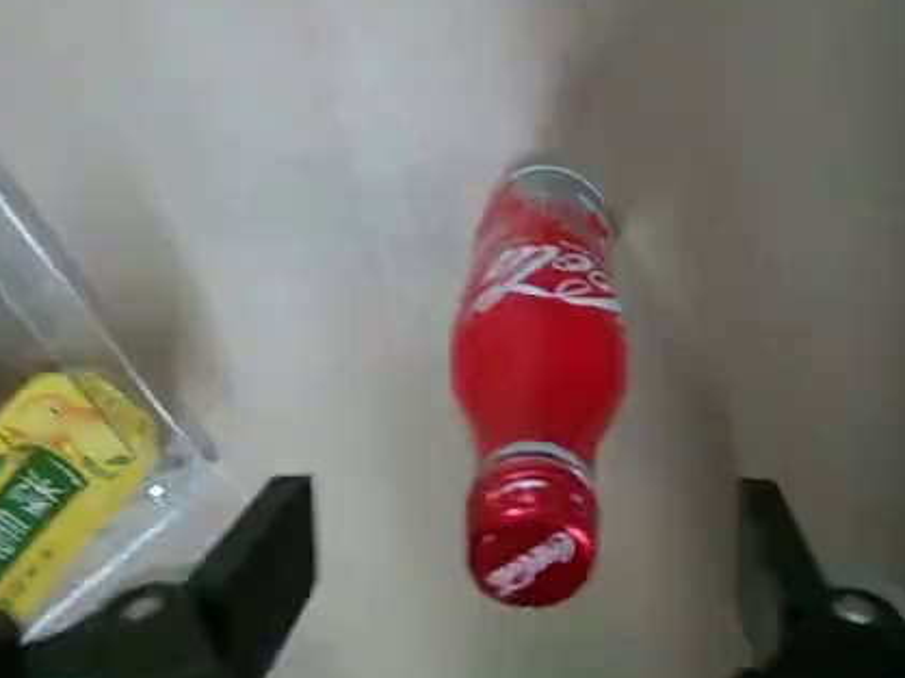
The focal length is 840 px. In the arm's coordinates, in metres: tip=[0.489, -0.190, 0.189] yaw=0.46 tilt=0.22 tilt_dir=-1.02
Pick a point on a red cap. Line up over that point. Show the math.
Red cap: at (533, 531)
Going straight down, the gripper lands at: (541, 320)
Gap right in the image ≈ -0.001 m
Gap up in the image ≈ -0.017 m
Image right, in the arm's axes = (cos(yaw), sin(yaw)) = (cos(0.46), sin(0.46)) = (0.896, 0.444)
Image up, in the arm's axes = (-sin(yaw), cos(yaw)) = (-0.444, 0.896)
Move = gap right × image right + gap up × image up = -0.001 × (0.896, 0.444) + (-0.017) × (-0.444, 0.896) = (0.007, -0.016) m
Target = tip + move = (0.489, -0.190) + (0.007, -0.016) = (0.496, -0.206) m
Length of the move = √(0.007² + (-0.016)²) = 0.017 m
Lined up before the move (within 0.02 m)? 0.017 < 0.02, so yes
